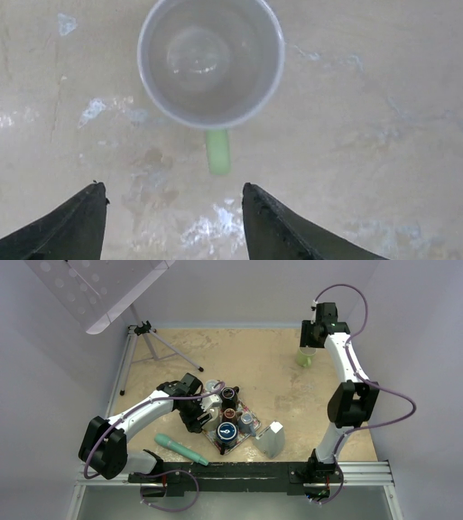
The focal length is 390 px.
Input: fingertips to the mug at (211, 53), forward component along the gripper's axis only?
Output: 0.181 meters
Input: In this wrist-cam shot, is the mug at (211, 53) on the left or the right side of the fingers?
Output: Right
